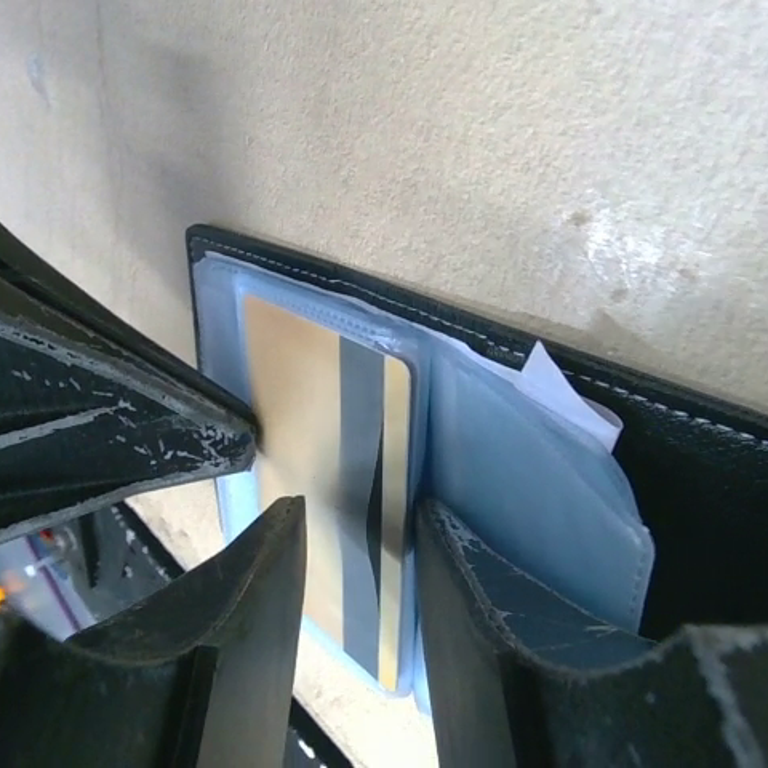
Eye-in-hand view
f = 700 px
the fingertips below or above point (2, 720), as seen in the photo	above
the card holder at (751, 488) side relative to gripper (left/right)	right
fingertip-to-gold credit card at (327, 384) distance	1 inch
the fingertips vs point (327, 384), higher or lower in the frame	lower
